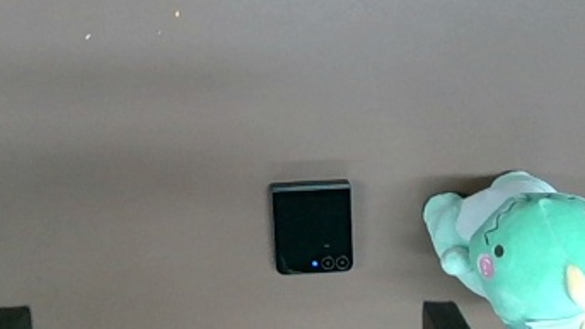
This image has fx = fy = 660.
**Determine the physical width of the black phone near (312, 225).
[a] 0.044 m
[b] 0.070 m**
b

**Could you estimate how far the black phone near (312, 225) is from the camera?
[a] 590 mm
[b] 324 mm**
a

